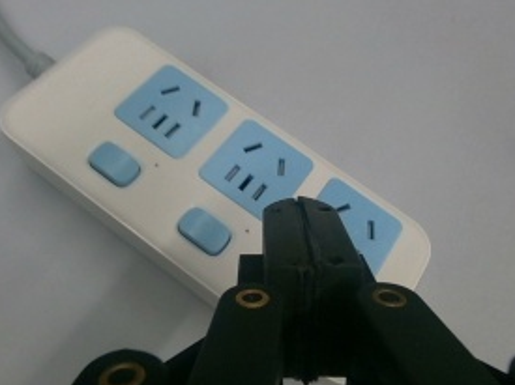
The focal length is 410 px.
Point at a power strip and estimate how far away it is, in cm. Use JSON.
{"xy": [171, 161], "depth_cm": 15.5}
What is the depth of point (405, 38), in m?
0.243
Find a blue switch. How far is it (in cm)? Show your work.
Pixel: (201, 228)
Edge pixels: (183, 214), (223, 245)
Apparent span = sqrt((223 - 183)^2 + (245 - 214)^2) = 51 px
True span ≈ 1.8 cm
Distance = focal length * true span / apparent span = 410 * 1.8 / 51 = 14.5 cm
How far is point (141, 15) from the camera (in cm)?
21.8
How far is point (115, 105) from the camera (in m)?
0.160
